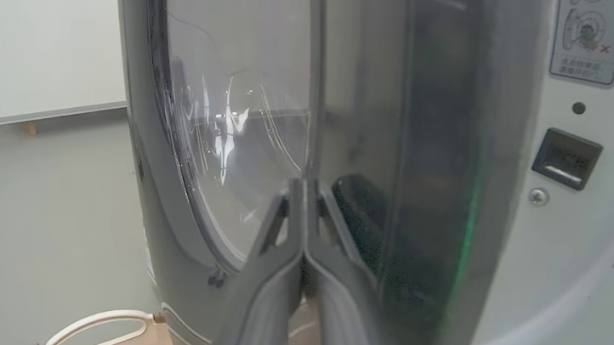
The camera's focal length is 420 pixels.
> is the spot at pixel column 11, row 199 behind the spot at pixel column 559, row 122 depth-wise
yes
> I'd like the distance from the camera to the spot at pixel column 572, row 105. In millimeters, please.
186 millimetres
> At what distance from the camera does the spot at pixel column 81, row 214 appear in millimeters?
896 millimetres
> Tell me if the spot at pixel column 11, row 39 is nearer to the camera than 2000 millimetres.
yes
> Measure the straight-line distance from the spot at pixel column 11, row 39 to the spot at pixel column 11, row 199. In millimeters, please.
427 millimetres
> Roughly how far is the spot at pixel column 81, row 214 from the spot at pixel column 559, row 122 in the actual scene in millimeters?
941 millimetres
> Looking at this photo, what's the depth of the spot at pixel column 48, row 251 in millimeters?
774 millimetres
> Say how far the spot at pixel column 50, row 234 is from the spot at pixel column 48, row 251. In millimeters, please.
56 millimetres
